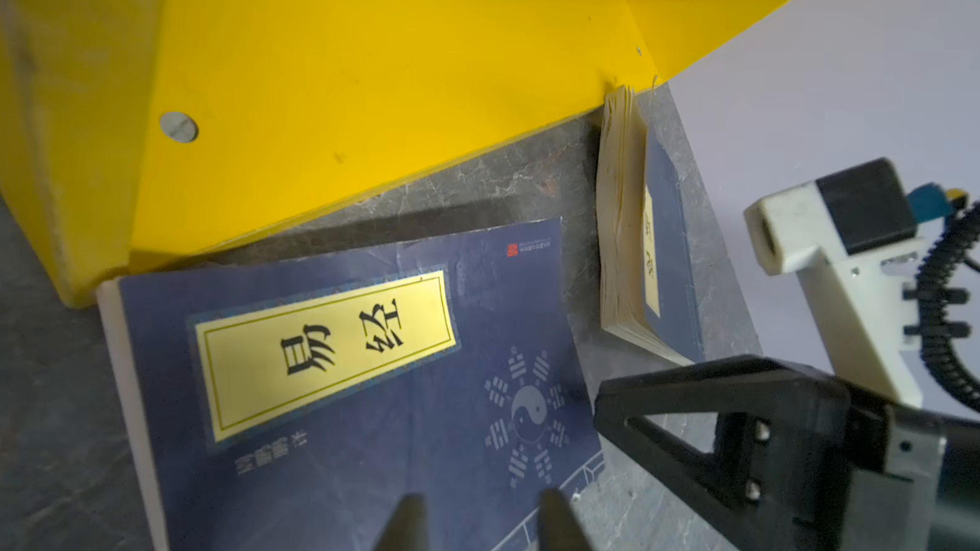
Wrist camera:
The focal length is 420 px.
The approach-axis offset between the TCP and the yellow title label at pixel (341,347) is 6 centimeters.
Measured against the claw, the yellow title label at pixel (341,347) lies left.
